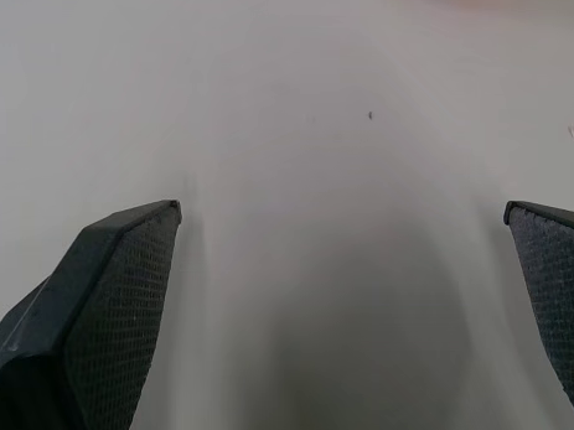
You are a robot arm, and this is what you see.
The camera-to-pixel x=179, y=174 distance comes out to five inches.
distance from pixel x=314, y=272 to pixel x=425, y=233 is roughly one inch
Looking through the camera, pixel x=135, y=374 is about three inches away.
